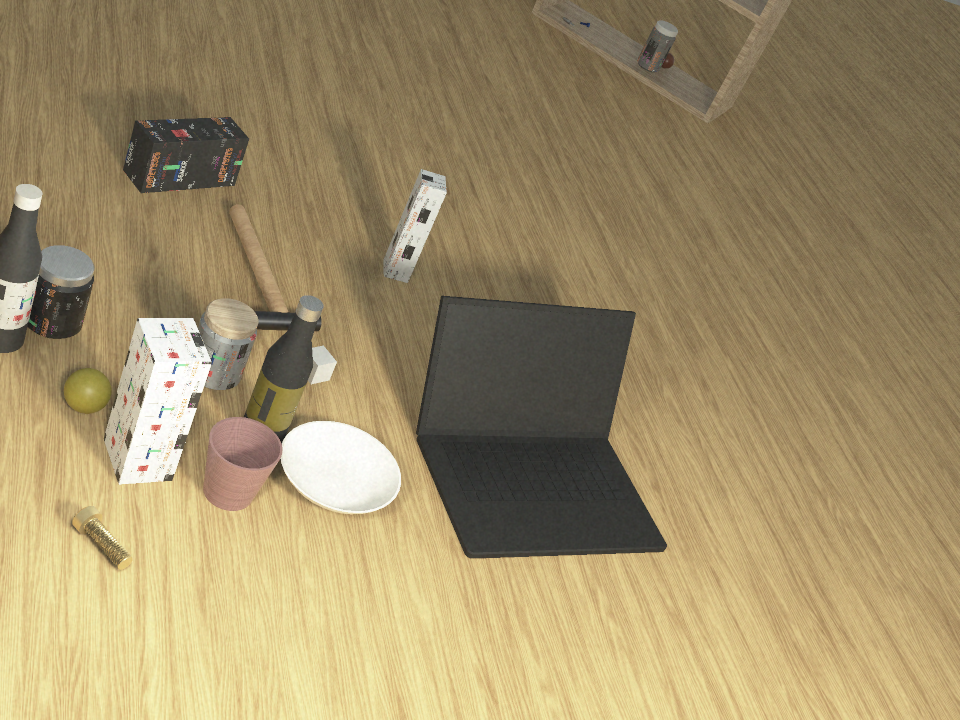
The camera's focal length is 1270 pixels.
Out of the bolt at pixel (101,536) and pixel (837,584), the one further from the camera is pixel (837,584).
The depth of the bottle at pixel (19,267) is 5.0 feet.
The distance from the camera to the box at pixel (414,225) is 6.6 feet.
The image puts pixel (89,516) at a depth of 4.7 feet.
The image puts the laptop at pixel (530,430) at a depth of 6.1 feet.
